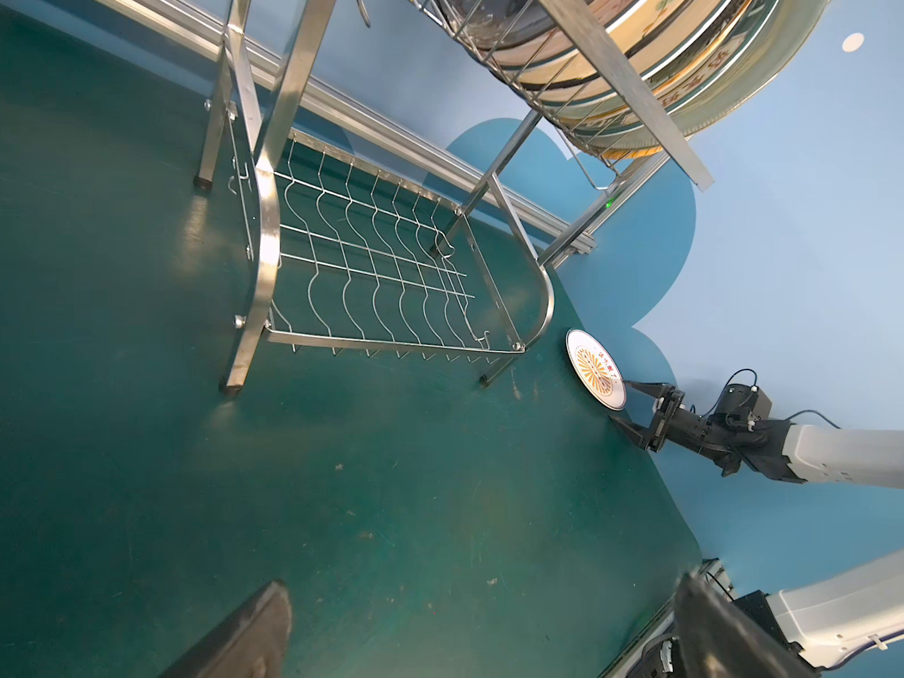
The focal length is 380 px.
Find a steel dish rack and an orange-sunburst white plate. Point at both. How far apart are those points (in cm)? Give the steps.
Steel dish rack: at (265, 235), depth: about 22.6 cm
Orange-sunburst white plate: at (592, 365), depth: about 74.5 cm
Gap in the image plane: about 35.3 cm
Depth gap = 74.5 - 22.6 = 51.9 cm
Straight-line distance = sqrt(gap in the image plane^2 + depth gap^2) = sqrt(35.3^2 + 51.9^2) = 62.8 cm
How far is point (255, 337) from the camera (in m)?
0.264
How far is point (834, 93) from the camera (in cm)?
62.3
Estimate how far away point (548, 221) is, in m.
0.782
